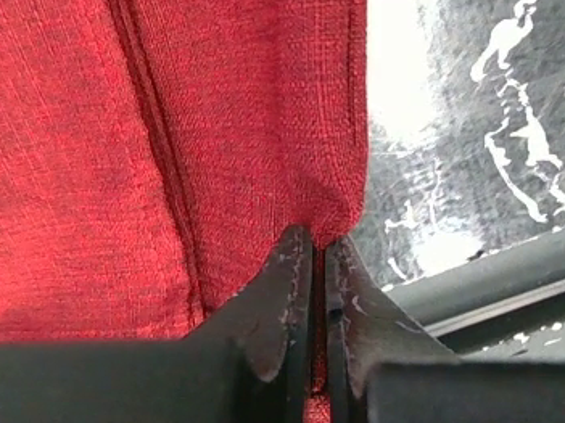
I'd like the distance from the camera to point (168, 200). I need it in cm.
19.1 cm.
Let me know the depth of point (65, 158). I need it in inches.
7.1 in.
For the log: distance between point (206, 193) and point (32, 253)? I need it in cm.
5.7 cm.
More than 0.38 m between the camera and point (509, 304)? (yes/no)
No.
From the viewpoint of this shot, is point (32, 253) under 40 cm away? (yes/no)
Yes.
